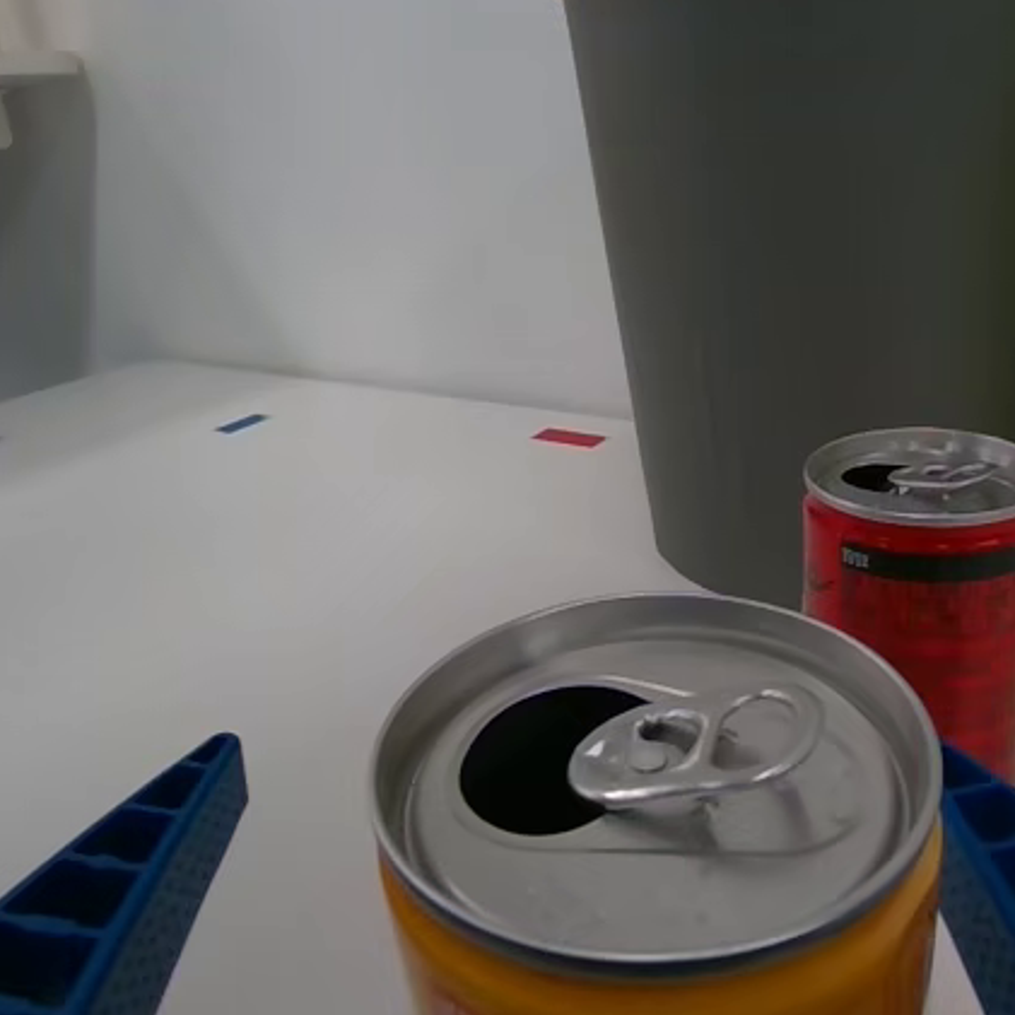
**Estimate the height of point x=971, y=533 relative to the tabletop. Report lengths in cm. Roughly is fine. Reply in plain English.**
Its height is 10 cm.

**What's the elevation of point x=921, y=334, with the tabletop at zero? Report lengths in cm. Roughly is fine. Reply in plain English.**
Its height is 11 cm.

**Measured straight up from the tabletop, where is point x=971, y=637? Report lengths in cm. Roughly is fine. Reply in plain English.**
Its height is 8 cm.

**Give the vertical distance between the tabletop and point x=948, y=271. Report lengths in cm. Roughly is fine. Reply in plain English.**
Its height is 13 cm.

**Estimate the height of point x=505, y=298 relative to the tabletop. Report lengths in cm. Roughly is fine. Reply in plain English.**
It's 7 cm up.

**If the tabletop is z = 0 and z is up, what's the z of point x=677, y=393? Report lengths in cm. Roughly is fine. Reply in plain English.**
It's 8 cm up.

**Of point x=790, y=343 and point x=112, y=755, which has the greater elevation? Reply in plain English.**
Point x=790, y=343 is higher.

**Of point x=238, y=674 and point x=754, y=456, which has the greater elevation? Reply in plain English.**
Point x=754, y=456 is higher.

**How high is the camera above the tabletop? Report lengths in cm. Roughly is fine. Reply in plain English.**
The camera is at 19 cm.

